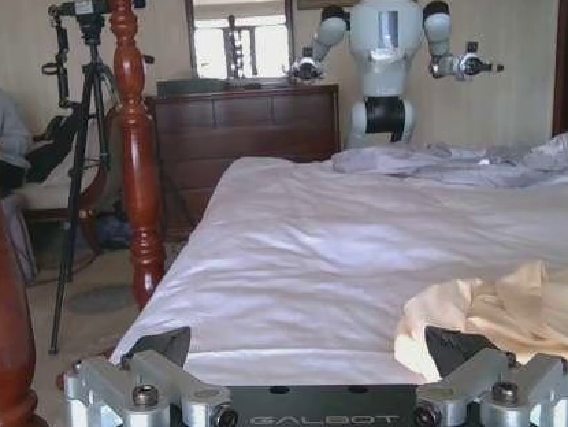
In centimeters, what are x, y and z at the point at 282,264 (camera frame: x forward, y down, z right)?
(77.0, 7.3, -0.2)

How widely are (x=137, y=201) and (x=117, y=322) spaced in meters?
0.880

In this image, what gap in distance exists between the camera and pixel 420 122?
3.838 meters

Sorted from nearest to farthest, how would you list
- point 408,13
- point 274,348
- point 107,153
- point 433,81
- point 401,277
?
point 274,348, point 401,277, point 408,13, point 107,153, point 433,81

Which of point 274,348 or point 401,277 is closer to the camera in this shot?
point 274,348

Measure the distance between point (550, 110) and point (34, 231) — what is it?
11.697ft

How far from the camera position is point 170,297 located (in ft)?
2.173

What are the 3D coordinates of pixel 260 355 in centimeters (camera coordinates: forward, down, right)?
(49.6, 13.0, -2.1)

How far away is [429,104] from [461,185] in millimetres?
2641

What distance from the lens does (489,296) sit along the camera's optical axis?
1.601 ft

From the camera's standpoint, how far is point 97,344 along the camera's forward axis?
196.6cm

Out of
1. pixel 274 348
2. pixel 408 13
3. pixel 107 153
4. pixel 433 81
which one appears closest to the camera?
pixel 274 348

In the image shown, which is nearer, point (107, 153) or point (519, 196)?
point (519, 196)

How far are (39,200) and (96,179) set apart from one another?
0.362 m

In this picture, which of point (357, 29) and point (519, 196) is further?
point (357, 29)

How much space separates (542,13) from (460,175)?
2.949 meters

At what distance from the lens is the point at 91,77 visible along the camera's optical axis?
2069 mm

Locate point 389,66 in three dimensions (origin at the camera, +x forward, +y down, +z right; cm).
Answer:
(214.0, -58.3, 41.7)

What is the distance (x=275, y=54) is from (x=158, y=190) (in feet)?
7.791

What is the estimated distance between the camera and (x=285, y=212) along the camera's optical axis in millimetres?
1068

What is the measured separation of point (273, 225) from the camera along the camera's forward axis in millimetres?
940

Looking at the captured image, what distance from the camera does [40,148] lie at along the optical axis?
3.337 meters

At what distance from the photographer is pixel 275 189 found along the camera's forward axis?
134.9 centimetres
